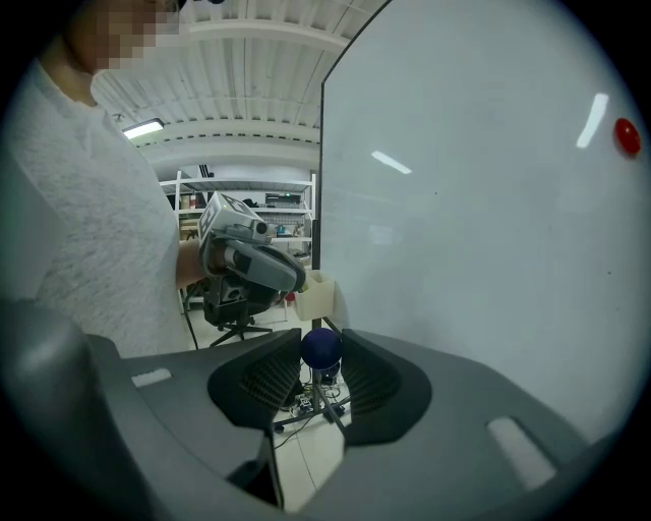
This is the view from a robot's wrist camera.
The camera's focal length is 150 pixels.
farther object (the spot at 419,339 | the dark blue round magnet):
the spot at 419,339
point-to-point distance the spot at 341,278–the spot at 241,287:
245 millimeters
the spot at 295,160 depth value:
2538 millimeters
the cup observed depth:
cup not visible
